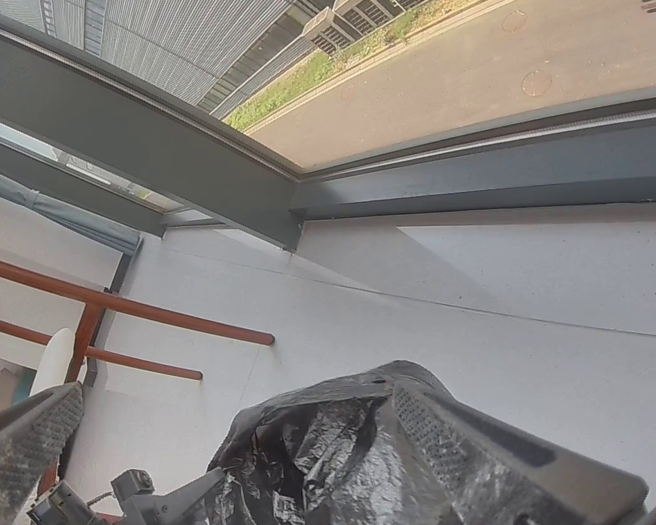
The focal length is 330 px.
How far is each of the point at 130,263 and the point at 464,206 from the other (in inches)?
113.05

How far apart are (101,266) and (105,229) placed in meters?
0.416

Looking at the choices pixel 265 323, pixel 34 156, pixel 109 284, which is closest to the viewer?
pixel 265 323

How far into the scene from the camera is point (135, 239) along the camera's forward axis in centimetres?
239.1

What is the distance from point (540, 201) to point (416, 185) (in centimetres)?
17.8

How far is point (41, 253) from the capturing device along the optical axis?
2.044 m

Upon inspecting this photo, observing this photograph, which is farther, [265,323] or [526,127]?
[265,323]

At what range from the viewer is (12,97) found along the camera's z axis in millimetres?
353

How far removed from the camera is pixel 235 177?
65.6 centimetres

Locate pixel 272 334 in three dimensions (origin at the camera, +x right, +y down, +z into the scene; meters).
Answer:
(-0.119, 0.163, 0.731)

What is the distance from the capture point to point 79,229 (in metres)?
2.128

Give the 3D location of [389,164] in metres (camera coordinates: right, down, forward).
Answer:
(0.110, -0.162, 0.557)

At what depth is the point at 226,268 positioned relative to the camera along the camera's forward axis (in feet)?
3.395

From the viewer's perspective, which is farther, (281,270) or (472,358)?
(281,270)

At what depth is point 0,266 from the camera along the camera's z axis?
36.5 centimetres

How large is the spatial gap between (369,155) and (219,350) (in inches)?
25.70

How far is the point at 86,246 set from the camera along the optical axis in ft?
7.522

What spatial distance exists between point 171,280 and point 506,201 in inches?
57.00

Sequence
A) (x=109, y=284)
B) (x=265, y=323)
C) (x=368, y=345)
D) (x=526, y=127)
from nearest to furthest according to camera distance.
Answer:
(x=526, y=127) < (x=368, y=345) < (x=265, y=323) < (x=109, y=284)

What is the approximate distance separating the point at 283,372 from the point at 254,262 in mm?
352

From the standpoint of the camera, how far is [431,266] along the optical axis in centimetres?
50.2

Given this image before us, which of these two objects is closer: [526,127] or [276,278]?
[526,127]

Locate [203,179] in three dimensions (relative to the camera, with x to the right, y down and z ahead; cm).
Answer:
(-24.5, -16.5, 61.1)
